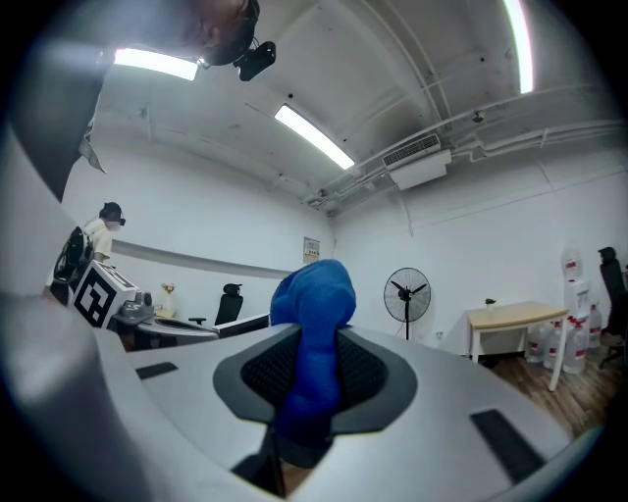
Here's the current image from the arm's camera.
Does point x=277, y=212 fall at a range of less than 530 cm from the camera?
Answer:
yes
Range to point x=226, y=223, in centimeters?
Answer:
Approximately 201.9 cm.
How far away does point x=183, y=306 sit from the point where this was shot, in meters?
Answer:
Roughly 1.506 m.
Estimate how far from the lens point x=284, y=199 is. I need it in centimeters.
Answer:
I'd estimate 284.8 cm.
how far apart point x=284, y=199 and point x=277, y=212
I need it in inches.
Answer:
Around 14.0 in.
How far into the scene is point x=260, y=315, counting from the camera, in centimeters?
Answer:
Point x=260, y=315 sits about 64.1 cm away.
